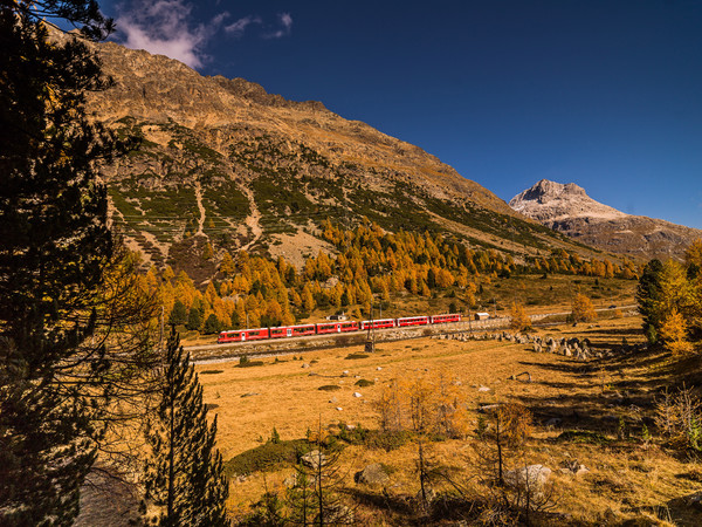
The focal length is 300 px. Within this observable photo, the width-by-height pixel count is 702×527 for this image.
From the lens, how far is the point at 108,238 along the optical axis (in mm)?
6773

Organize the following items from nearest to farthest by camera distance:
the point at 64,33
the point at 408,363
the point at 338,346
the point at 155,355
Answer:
the point at 64,33 < the point at 155,355 < the point at 408,363 < the point at 338,346

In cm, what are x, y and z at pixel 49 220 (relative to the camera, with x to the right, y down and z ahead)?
(-562, -80, 562)

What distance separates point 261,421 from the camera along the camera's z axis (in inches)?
853

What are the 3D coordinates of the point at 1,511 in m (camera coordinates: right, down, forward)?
(-6.11, 4.33, 5.27)

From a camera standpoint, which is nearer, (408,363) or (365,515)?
(365,515)

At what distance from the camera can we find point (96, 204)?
659 cm

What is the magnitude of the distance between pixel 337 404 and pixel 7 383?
73.1ft

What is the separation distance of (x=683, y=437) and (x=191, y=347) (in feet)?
191

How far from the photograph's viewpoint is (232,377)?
37000 mm

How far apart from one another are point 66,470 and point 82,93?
7.55m

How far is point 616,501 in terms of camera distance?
9164 mm

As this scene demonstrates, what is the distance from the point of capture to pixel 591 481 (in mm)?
10672

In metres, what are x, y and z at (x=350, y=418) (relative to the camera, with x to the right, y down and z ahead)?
(-0.04, 10.85, 21.09)

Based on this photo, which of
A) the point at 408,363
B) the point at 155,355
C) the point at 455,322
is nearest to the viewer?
the point at 155,355

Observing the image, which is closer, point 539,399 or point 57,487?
point 57,487

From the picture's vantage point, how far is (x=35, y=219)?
18.3 feet

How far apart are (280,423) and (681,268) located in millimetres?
43552

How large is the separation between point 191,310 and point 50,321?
68287 millimetres

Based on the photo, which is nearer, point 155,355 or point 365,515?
point 155,355

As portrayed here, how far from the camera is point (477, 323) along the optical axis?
74.6 meters

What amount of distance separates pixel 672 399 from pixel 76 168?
27.1m

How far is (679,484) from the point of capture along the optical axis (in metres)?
9.65
